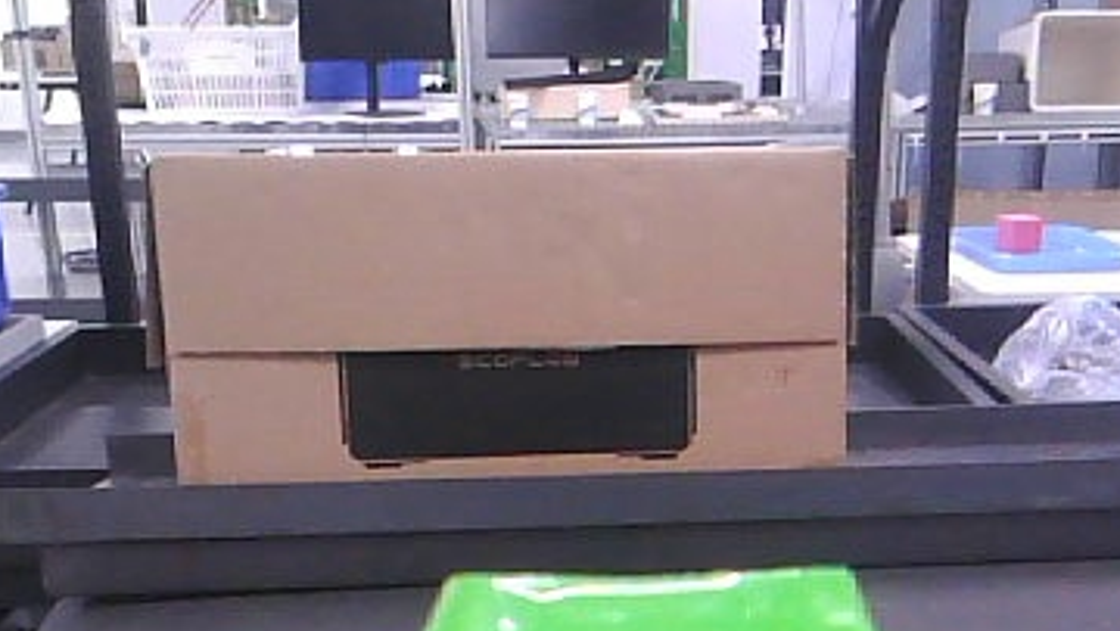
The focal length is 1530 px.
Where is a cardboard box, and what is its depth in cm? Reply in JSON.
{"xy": [430, 315], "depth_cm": 98.0}
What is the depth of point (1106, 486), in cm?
103.3
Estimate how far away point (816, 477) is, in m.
1.013
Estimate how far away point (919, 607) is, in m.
0.987
